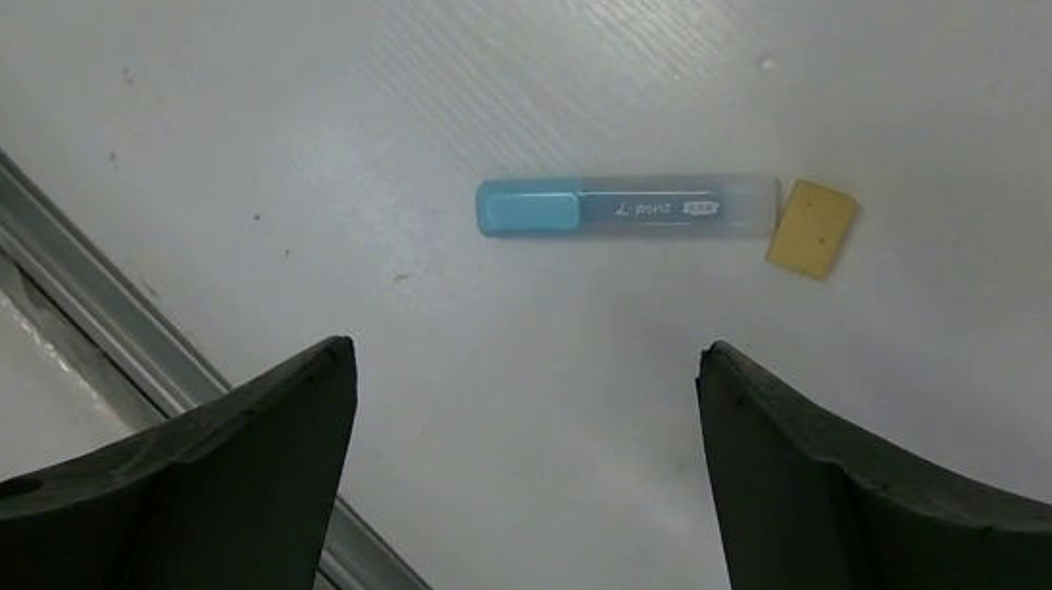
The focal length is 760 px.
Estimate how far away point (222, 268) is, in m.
0.361
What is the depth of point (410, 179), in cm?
32.5
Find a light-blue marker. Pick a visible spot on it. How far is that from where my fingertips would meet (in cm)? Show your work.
Where the fingertips would meet: pixel (523, 357), depth ≈ 14.9 cm
Light-blue marker: pixel (624, 206), depth ≈ 29.0 cm
Forward = object depth − fingertip depth = 29.0 − 14.9 = 14.1 cm
Right of the fingertips ≈ 3.3 cm
Down from the fingertips ≈ -3.9 cm
Total distance = √(forward² + right² + down²) = √(14.1² + 3.3² + (-3.9)²) = 15.0 cm
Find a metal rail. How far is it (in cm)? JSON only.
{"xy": [56, 256], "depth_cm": 39.0}
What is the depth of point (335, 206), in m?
0.337
